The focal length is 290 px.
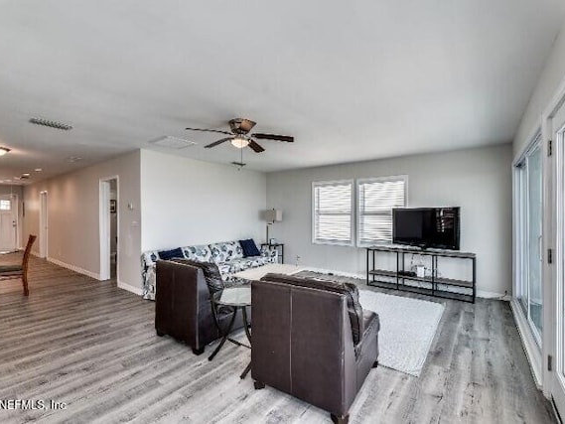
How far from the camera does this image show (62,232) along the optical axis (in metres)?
7.41

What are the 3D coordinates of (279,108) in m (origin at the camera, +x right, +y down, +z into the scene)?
(-0.04, -1.11, 3.14)

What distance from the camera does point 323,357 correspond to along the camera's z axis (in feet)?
6.56

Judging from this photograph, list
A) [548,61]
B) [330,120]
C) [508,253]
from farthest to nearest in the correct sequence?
[508,253] → [330,120] → [548,61]

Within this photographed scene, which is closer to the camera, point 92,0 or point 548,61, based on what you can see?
point 92,0

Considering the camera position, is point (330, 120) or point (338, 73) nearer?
point (338, 73)

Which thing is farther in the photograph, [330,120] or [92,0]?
[330,120]

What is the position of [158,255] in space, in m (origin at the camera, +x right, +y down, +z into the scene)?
(-2.13, 0.75, 4.97)

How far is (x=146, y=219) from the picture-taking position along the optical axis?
196 inches

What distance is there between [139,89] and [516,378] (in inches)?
163

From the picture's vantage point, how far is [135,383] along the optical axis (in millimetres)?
2396

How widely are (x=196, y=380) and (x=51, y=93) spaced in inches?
115

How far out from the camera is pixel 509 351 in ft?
10.1

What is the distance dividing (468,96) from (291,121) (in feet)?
5.99

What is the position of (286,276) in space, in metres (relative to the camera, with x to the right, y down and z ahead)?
(0.03, 0.51, 2.32)

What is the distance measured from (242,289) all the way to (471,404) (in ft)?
7.14

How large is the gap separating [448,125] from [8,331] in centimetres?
597

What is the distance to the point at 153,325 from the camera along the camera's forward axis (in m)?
3.66

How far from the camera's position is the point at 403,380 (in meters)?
2.52

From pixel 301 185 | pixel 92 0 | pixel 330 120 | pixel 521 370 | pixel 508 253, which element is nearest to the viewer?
pixel 92 0

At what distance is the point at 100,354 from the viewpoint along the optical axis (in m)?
2.87

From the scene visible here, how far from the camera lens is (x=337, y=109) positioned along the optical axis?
3204 millimetres

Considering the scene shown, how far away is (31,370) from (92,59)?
107 inches
